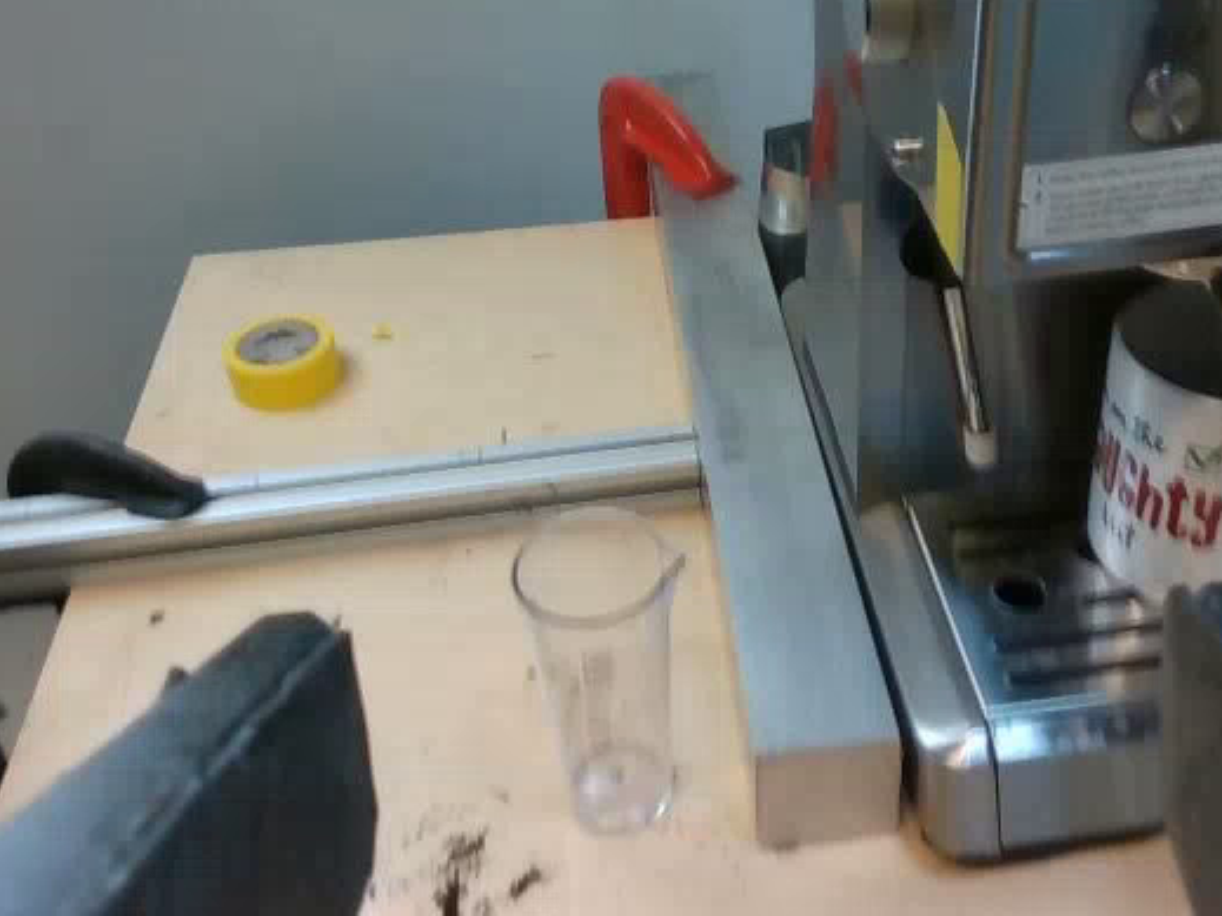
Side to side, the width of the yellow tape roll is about 5.4 centimeters.
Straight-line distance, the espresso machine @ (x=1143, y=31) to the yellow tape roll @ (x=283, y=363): 50.1 centimeters.
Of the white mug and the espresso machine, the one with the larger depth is the white mug.
